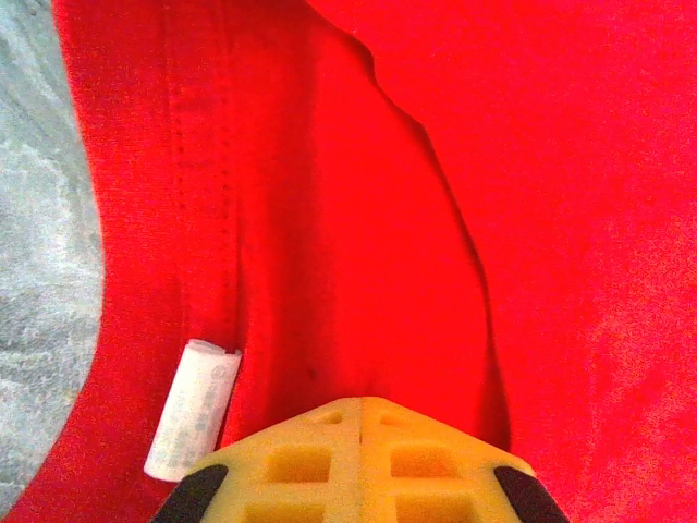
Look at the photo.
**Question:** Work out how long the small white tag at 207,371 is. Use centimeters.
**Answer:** 2.6 centimeters

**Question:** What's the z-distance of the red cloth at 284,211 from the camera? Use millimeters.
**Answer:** 88 millimeters

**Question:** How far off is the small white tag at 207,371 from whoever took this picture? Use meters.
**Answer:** 0.081 meters

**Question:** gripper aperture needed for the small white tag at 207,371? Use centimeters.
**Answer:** 1.1 centimeters

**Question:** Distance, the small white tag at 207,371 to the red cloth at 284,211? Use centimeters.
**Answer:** 3.5 centimeters

